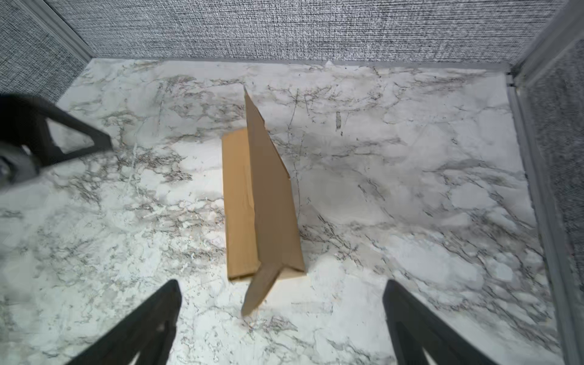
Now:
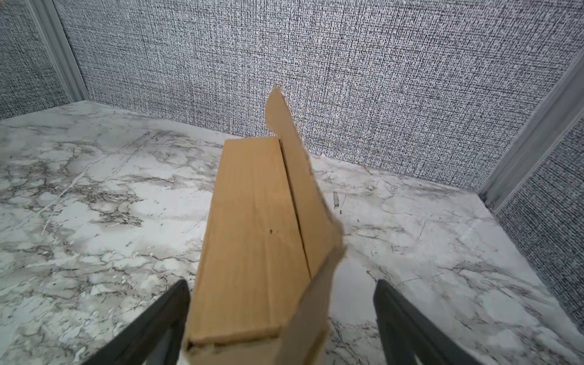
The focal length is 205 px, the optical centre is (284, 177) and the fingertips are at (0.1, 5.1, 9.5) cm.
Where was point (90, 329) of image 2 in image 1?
[192, 244]
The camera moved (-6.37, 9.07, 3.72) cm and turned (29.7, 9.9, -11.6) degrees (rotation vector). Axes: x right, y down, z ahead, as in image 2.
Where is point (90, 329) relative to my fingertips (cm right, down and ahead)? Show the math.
Same point in image 1: (192, 244)
Lens distortion: small
Corrected for the turn = (192, 244) rotated by (-29.7, -9.9, 11.6) degrees = (61, 384)
Parallax in y = 384 - 329 = 55 px
Pixels from centre = 384 - 177 = 207 px
Depth = (focal length × move down - pixels from centre × move ahead) / parallax = (205 × 9.07 - 207 × 3.72) / 55 = (1859.35 - 770.04) / 55 = 1089.31 / 55 = 19.8 cm
Right of the camera ≈ -18.9 cm
Down from the camera ≈ 13.8 cm
From the fingertips = (right, down, depth) - fingertips = (-18.9, 13.8, 19.8) - (0.1, 5.1, 9.5) = (-19.0, 8.7, 10.3) cm
If I closed now, would that point be between the fingertips? no
